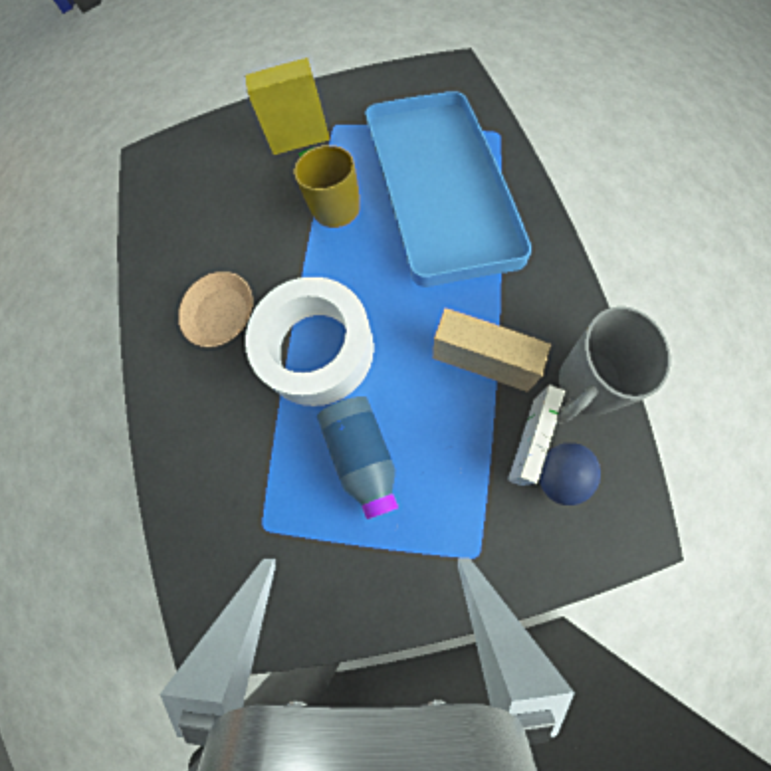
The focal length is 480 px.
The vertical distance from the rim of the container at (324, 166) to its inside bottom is 0.07 m.
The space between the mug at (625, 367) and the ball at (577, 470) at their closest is 0.02 m.
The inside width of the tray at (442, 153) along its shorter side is 0.12 m.
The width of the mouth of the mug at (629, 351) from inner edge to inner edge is 0.07 m.
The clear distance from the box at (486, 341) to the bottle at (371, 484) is 0.08 m.
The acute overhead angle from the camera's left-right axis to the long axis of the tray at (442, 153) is 78 deg.
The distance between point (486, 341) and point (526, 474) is 0.12 m.
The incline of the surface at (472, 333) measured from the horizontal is 0 deg.
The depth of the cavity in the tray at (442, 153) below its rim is 0.02 m.
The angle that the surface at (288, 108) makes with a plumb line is 0 deg.
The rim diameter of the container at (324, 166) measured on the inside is 0.06 m.
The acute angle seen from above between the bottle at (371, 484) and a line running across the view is 69 deg.
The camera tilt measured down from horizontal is 75 deg.
